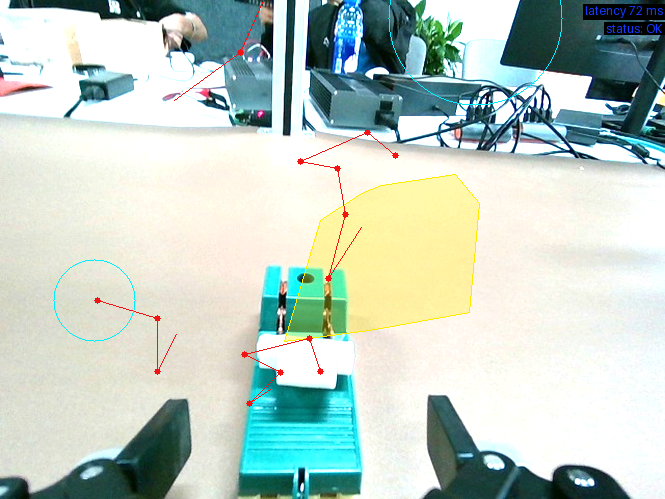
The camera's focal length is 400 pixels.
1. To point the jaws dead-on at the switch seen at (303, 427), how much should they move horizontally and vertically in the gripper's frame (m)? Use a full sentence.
Pointing the fingers straight at the switch seen at (303, 427) calls for a shift of 0.002 m left and 0.000 m down.
